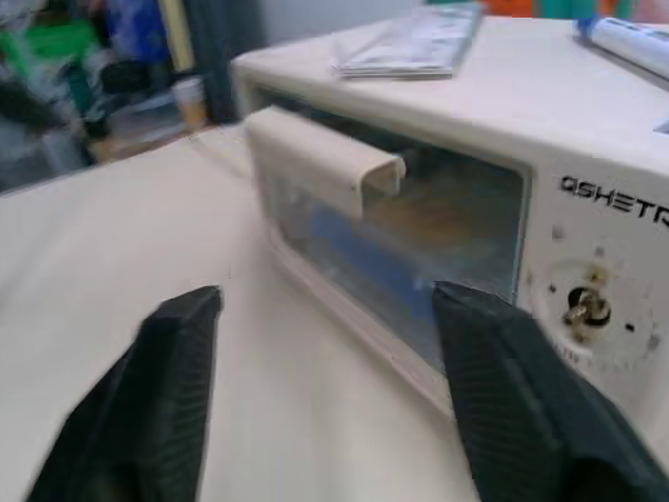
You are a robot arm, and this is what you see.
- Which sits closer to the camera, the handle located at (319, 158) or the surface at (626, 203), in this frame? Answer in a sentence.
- Of the handle located at (319, 158) and the surface at (626, 203), the one in front from the camera's view is the surface at (626, 203).
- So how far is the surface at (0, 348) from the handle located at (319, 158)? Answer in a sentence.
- The 3D distance between the surface at (0, 348) and the handle located at (319, 158) comes to 33.0 centimetres.
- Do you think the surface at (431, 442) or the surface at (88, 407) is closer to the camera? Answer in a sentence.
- Of the surface at (431, 442) and the surface at (88, 407), the lower depth value goes to the surface at (88, 407).
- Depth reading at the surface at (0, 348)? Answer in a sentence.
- The distance from the camera to the surface at (0, 348) comes out to 38.8 centimetres.
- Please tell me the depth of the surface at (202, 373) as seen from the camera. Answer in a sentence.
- Along the camera's viewing axis, the surface at (202, 373) is 7.8 centimetres out.
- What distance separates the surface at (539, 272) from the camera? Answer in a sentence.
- Along the camera's viewing axis, the surface at (539, 272) is 19.2 centimetres out.
